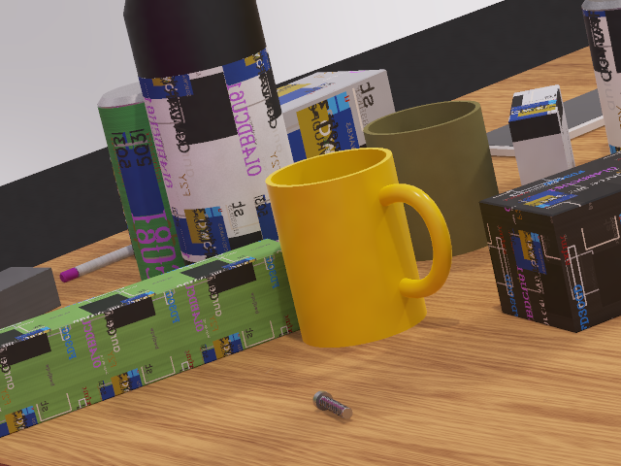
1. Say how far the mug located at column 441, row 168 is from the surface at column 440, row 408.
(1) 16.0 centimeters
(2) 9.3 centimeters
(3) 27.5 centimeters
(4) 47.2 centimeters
(3) 27.5 centimeters
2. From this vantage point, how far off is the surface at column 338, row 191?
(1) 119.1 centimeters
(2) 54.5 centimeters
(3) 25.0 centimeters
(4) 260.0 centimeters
(1) 119.1 centimeters
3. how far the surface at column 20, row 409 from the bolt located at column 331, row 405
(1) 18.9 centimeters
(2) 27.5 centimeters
(1) 18.9 centimeters
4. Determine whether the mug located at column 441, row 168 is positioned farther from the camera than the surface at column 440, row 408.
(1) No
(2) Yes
(2) Yes
